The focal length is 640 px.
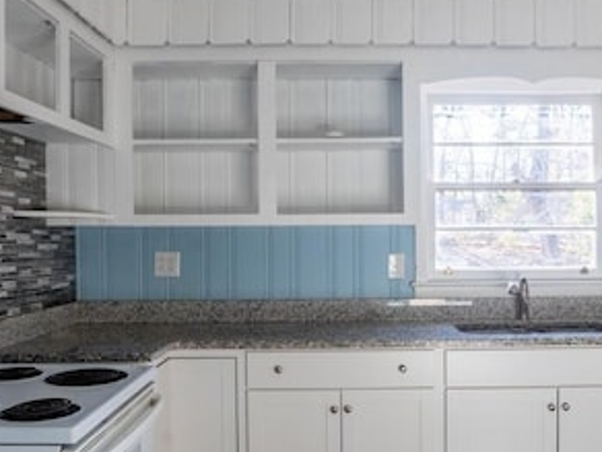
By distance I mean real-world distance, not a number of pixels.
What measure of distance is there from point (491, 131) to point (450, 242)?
0.60 metres

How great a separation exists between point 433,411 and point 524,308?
74 centimetres

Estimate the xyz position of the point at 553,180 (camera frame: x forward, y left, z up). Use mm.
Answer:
(3137, -1277, 227)

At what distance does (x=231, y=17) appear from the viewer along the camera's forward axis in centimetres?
298

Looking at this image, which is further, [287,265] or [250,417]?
[287,265]

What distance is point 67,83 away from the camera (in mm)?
2510

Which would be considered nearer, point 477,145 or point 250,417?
point 250,417

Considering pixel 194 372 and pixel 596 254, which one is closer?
pixel 194 372

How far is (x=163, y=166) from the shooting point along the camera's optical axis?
3259mm

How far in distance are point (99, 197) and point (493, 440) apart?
2.03m

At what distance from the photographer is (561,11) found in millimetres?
2885

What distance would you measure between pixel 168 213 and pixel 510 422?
6.03 ft

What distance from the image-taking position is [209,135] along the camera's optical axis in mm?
3255

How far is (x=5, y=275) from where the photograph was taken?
263 centimetres

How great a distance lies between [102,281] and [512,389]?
1.98 meters

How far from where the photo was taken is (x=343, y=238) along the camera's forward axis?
3.11 meters

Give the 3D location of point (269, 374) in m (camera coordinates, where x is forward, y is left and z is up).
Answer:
(2.59, 0.12, -0.60)

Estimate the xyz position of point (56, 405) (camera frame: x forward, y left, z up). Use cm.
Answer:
(170, 62, -47)

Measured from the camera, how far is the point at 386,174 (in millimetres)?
3155

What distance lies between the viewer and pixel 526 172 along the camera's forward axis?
3161 millimetres

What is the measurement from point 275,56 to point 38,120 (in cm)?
112
